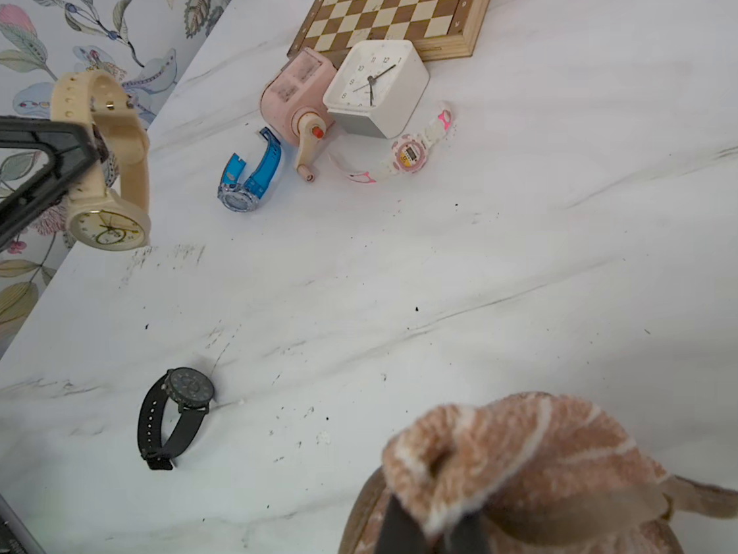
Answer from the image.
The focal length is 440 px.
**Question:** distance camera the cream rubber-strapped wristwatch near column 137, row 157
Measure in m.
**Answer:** 0.229

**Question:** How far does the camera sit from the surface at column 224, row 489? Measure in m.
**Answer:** 0.382

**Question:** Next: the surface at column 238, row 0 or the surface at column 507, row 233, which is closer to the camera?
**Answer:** surface at column 507, row 233

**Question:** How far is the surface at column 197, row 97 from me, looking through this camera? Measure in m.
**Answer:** 0.682

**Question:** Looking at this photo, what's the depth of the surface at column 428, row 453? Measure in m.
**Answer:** 0.080

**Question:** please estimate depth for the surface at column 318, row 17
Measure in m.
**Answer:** 0.544

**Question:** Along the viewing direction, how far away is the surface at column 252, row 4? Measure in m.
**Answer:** 0.724

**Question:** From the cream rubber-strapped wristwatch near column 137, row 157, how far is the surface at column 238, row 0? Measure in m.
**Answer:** 0.667

